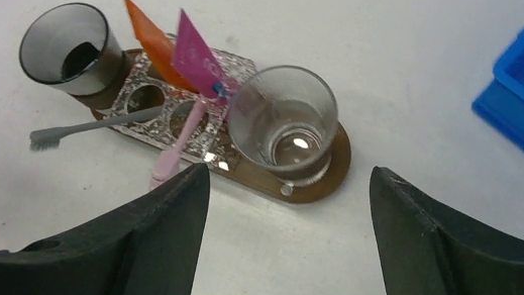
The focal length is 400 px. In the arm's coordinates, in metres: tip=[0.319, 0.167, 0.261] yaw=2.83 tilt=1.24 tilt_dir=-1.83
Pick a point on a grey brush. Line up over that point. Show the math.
Grey brush: pixel (47, 138)
Going straight down, the gripper lands at: (326, 238)
Error right in the picture ≈ -0.192 m
Error up in the picture ≈ 0.056 m
Picture right, in the arm's axes = (cos(yaw), sin(yaw)) = (cos(2.83), sin(2.83)) = (-0.952, 0.307)
Picture up, in the arm's axes = (-sin(yaw), cos(yaw)) = (-0.307, -0.952)
Move = error right × picture right + error up × picture up = -0.192 × (-0.952, 0.307) + 0.056 × (-0.307, -0.952) = (0.166, -0.112) m
New position = tip + move = (0.319, 0.167) + (0.166, -0.112) = (0.485, 0.055) m
Distance to move = √(0.166² + (-0.112)²) = 0.200 m
Lined up before moving (within 0.02 m)? 0.200 ≥ 0.02, so no
